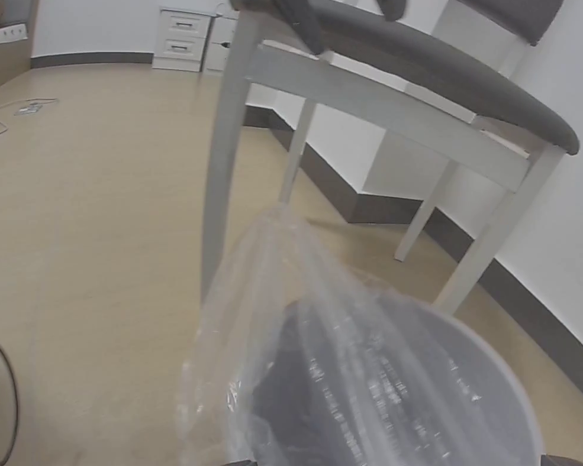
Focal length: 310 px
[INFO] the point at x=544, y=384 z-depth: 18.5 inches
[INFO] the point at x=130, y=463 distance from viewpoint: 11.4 inches
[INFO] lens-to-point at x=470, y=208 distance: 31.7 inches
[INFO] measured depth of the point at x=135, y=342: 17.2 inches
